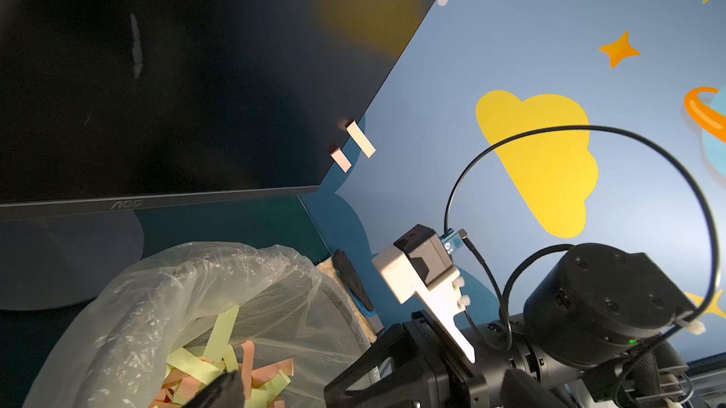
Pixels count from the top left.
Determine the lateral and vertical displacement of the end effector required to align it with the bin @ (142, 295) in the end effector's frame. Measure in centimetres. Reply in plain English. Shift 14.5 centimetres left and 2.5 centimetres down.
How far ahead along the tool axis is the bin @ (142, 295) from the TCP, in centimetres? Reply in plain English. Close to 6.9 centimetres.
